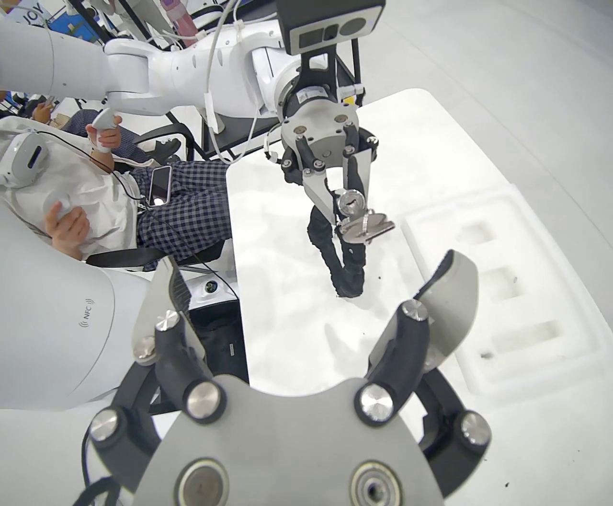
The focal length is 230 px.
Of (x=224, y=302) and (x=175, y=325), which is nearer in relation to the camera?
(x=175, y=325)

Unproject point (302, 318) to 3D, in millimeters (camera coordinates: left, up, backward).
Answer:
(-5, -151, -447)

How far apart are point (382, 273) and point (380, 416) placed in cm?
41.1

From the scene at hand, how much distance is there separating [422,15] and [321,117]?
7.985 ft

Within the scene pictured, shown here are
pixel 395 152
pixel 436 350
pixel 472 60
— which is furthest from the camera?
pixel 472 60

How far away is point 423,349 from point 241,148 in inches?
66.68

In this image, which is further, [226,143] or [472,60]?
[472,60]

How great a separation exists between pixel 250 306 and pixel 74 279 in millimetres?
292

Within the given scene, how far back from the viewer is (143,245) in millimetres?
721

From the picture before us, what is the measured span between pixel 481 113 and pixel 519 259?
4.158 ft

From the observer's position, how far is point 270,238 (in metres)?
0.542

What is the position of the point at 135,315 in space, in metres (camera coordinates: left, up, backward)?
(0.268, -0.119, -0.361)

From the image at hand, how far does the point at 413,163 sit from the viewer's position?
1.676ft

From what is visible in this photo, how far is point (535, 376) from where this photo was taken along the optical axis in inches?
11.30

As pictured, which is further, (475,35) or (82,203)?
(475,35)

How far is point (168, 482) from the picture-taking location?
0.142 feet

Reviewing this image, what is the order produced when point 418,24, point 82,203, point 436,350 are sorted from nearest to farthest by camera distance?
point 436,350, point 82,203, point 418,24

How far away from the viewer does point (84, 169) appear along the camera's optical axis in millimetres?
633

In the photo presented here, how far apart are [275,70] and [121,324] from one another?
16.33 inches

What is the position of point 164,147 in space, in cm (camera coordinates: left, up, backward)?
(89.7, 62.3, -147.5)

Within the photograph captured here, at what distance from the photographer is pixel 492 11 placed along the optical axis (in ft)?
4.839

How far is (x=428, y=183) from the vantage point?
1.576 ft

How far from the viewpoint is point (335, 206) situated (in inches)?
6.98
